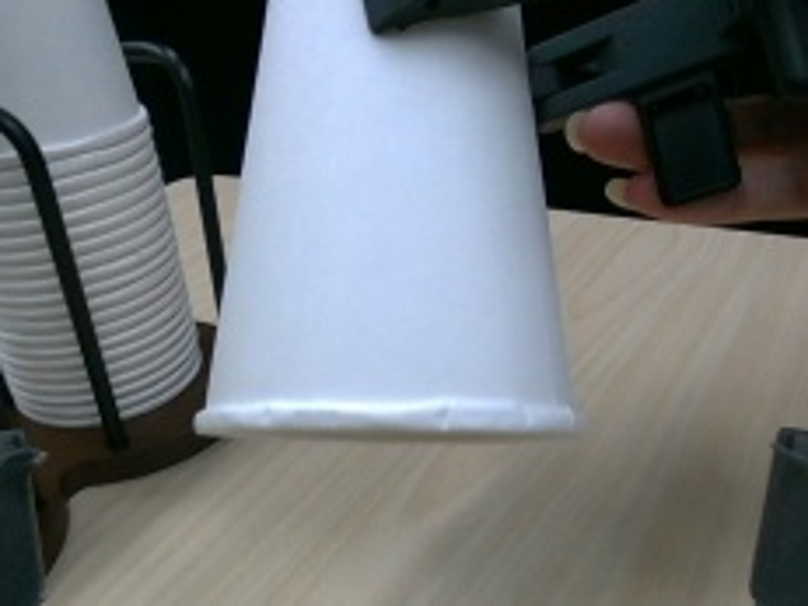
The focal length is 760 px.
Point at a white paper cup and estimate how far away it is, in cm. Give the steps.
Location: (390, 327)
Endpoints: (384, 36), (384, 436)
Apparent size = 436 - 36 = 400 px
Physical size ≈ 6.9 cm
Distance = focal length * physical size / apparent size = 760 * 6.9 / 400 = 13.1 cm
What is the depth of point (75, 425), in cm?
27.7
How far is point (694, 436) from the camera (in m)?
0.261
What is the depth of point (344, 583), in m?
0.219
